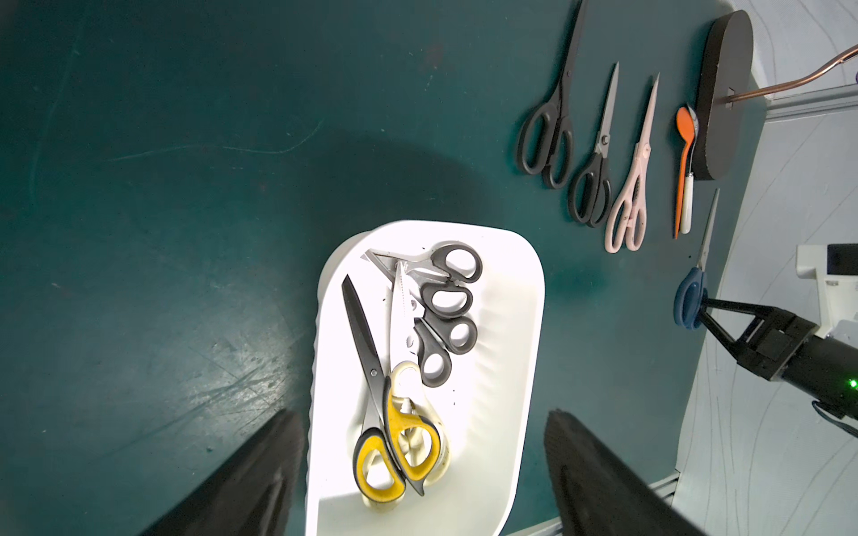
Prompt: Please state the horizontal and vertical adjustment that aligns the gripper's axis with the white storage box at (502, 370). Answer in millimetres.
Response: right: 63, then down: 99

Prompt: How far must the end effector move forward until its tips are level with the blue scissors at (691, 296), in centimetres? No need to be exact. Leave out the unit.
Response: 25

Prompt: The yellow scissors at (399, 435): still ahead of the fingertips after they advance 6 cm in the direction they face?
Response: yep

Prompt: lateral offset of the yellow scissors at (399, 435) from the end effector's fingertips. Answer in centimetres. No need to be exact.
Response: left: 2

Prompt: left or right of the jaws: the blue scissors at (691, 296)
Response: right

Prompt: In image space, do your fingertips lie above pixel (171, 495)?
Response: yep

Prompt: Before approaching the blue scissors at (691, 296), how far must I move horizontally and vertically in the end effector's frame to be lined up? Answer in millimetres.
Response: right: 330, then down: 117

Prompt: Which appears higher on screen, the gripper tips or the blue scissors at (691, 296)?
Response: the blue scissors at (691, 296)

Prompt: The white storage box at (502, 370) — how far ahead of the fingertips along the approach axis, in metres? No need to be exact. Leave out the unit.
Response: 0.12

